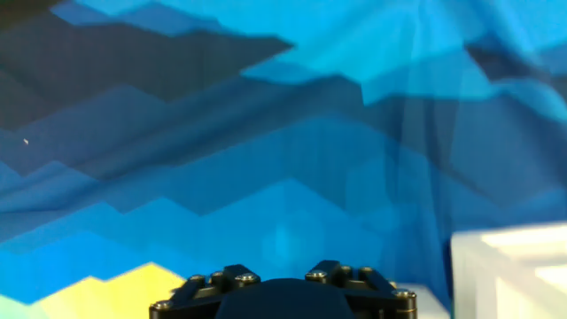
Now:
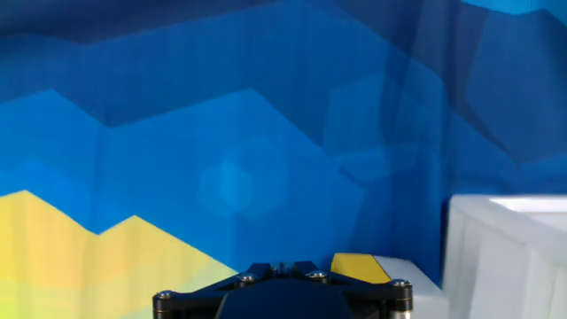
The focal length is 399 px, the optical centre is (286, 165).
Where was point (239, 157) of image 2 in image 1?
[293, 224]
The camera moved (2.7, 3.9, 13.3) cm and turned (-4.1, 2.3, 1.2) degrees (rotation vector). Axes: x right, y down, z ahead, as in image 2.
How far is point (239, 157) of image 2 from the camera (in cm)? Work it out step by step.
Match in image 1: (293, 224)
Lens distortion: small
Without the rotation = (293, 224) rotated by (4.1, -2.3, -1.2) degrees = (278, 195)
Disparity in x = 278 − 239 = 39 px
Pixels from centre = 278 − 286 = -8 px
Depth = (focal length × move right − pixels from centre × move ahead) / disparity = (399 × 2.7 − (-8) × 13.3) / 39 = (1077.3 − (-106.4)) / 39 = 1183.7 / 39 = 30.4 cm
